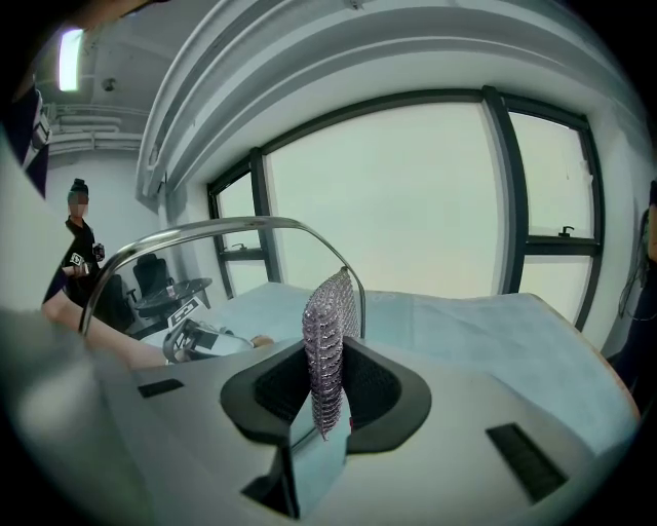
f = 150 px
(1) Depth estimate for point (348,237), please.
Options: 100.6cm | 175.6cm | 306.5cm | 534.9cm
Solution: 100.6cm
